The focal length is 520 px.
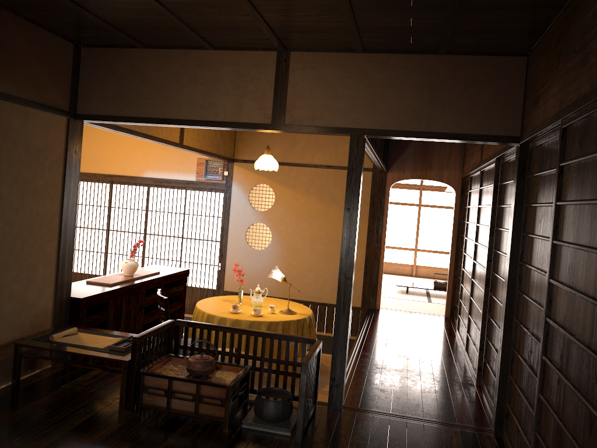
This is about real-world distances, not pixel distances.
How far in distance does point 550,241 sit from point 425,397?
81.6 inches

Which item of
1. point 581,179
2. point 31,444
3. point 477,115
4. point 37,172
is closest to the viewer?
point 581,179

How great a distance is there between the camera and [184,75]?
4.02 meters

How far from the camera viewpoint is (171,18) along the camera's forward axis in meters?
3.31

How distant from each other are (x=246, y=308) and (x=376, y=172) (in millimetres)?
3009

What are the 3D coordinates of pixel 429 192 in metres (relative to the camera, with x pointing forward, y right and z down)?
(15.64, 3.98, -0.49)

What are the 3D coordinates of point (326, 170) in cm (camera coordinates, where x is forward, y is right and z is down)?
(772, 42, -57)

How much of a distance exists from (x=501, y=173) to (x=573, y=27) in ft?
6.94

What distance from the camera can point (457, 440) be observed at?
3.42m

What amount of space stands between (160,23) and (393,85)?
1662 millimetres

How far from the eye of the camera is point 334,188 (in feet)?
25.2

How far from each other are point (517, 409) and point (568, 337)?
1.28 metres

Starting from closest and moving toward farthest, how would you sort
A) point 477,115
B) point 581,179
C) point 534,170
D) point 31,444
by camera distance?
point 581,179 < point 31,444 < point 534,170 < point 477,115

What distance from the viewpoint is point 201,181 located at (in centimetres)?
812

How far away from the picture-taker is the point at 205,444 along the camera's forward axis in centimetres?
308

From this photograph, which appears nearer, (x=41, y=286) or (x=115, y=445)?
(x=115, y=445)

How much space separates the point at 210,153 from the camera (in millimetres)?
7060

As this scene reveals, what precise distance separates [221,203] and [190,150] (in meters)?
3.55

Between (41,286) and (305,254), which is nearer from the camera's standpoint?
(41,286)

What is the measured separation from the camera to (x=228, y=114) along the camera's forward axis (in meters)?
3.95

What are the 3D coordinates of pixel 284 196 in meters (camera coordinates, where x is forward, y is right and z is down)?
(7.85, -0.21, -0.19)

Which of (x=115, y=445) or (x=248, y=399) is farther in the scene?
(x=248, y=399)

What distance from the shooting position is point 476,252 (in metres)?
5.38
